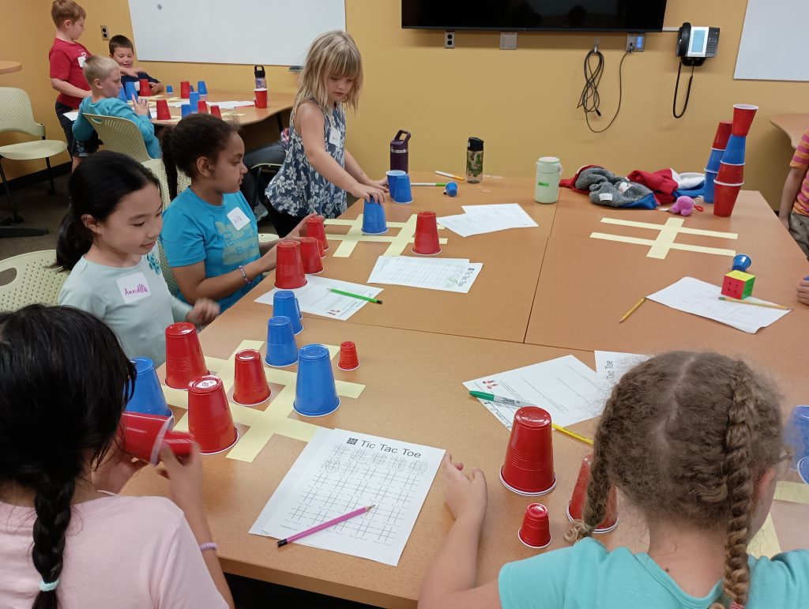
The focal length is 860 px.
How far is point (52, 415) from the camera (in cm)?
97.2
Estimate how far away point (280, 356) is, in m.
1.53
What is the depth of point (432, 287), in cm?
188.9
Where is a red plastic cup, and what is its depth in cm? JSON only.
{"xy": [530, 453], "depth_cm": 122.4}
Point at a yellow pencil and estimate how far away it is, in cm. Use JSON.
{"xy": [754, 303], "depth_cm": 178.4}
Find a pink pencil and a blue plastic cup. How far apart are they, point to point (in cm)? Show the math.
Pink pencil: at (325, 526), depth ≈ 118.0 cm
Blue plastic cup: at (314, 382), depth ≈ 138.4 cm
Offset in the image plane ≈ 18.1 cm
Depth offset = 138.4 − 118.0 = 20.4 cm
Straight-line distance = √(offset in the image plane² + depth offset²) = √(18.1² + 20.4²) = 27.3 cm
